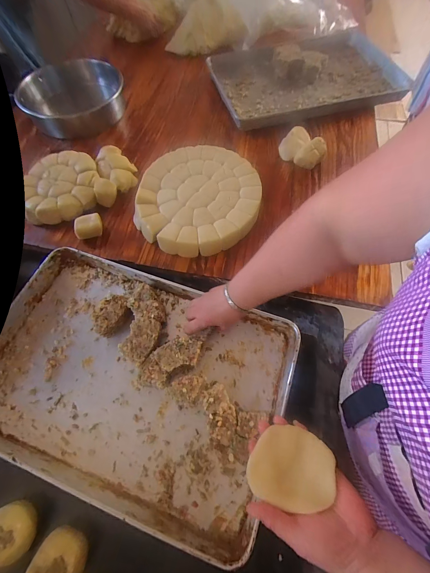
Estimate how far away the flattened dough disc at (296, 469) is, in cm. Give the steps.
Edges: (246, 469), (336, 469)
Actual size ~ 11.4 cm
Size in pixels = 336 - 246 = 90 px
Focal length ~ 260 px
Distance = focal length * actual size / size in pixels = 260 * 11.4 / 90 = 32.9 cm
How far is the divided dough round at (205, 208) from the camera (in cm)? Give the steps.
Edges: (134, 199), (262, 199)
Actual size ~ 32.4 cm
Size in pixels = 262 - 134 = 128 px
Distance = focal length * actual size / size in pixels = 260 * 32.4 / 128 = 65.8 cm
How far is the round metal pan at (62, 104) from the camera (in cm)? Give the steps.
Edges: (13, 99), (123, 99)
Actual size ~ 36.7 cm
Size in pixels = 123 - 13 = 110 px
Distance = focal length * actual size / size in pixels = 260 * 36.7 / 110 = 86.7 cm
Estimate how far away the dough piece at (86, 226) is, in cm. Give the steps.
Edges: (73, 229), (102, 223)
Actual size ~ 7.2 cm
Size in pixels = sqrt((102 - 73)**2 + (229 - 223)**2) = 30 px
Distance = focal length * actual size / size in pixels = 260 * 7.2 / 30 = 62.4 cm
